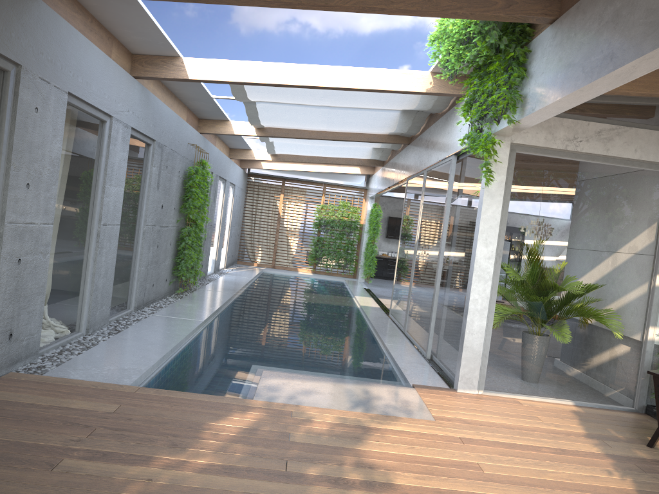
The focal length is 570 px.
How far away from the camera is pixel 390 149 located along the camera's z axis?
1389 cm

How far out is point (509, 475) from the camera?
391 centimetres

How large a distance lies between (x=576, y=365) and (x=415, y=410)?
2.07 metres

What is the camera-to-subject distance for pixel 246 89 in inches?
315

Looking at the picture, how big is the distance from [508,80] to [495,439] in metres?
3.14

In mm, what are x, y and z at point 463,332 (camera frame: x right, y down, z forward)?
(1415, 906, 6020)

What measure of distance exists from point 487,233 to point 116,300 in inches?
189

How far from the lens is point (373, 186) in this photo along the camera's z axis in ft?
57.2

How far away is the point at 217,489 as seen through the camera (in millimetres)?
3193

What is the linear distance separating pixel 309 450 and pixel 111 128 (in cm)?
435

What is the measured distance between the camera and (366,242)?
59.0 ft

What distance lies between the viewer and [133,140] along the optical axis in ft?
24.3

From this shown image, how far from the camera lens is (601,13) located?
12.4 feet

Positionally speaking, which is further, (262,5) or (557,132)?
(557,132)

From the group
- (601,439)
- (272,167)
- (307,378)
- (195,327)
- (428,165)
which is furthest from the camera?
(272,167)

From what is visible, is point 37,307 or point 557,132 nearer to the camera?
point 37,307

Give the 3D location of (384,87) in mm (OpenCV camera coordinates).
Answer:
(688, -2000, 7138)

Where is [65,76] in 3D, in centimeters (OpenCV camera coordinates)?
(-237, -153, 512)

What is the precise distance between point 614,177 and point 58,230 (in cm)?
569

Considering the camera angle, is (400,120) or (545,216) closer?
(545,216)

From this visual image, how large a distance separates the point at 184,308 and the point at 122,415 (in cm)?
501

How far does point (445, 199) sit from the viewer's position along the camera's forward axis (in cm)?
771

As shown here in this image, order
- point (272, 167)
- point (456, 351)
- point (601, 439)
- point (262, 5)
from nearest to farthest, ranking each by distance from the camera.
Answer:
point (262, 5) < point (601, 439) < point (456, 351) < point (272, 167)
